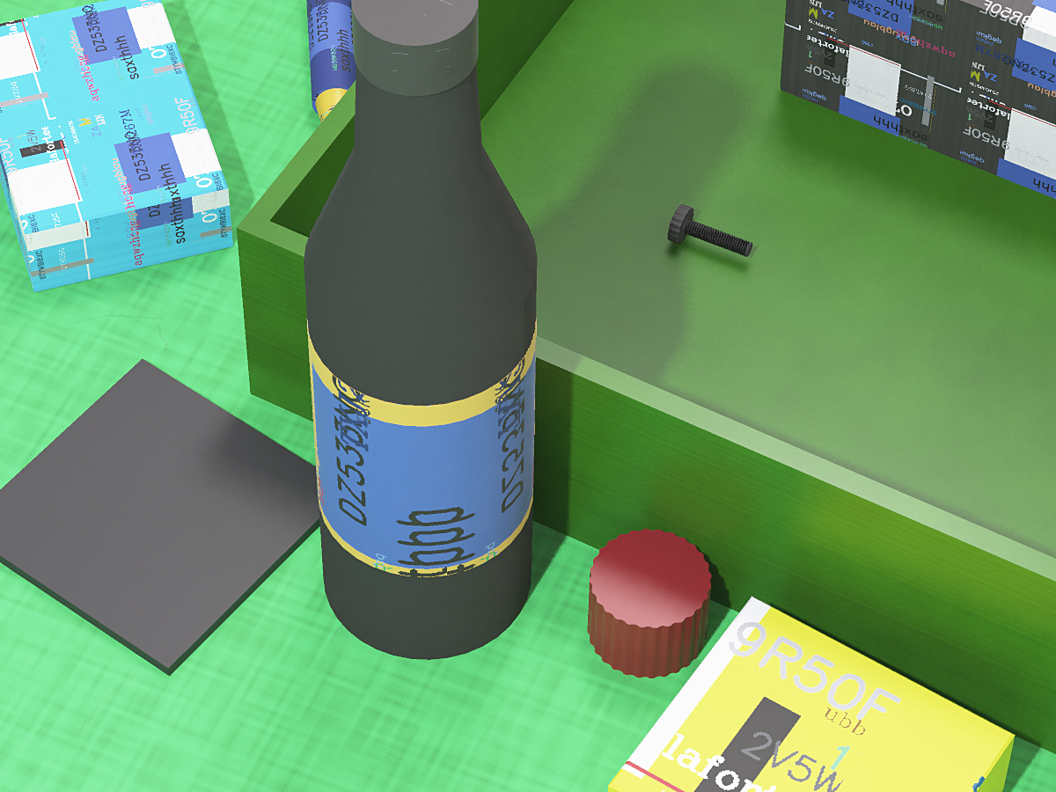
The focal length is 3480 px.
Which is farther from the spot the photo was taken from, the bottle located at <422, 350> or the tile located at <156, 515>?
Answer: the tile
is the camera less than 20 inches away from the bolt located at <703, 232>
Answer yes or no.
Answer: no
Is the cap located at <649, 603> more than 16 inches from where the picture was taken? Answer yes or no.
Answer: yes
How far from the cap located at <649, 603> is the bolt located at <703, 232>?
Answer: about 6.0 inches
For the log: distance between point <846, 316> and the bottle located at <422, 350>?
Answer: about 8.7 inches
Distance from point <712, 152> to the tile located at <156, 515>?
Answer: about 8.7 inches
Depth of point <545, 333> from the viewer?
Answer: about 41.5 inches
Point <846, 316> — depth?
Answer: about 41.7 inches
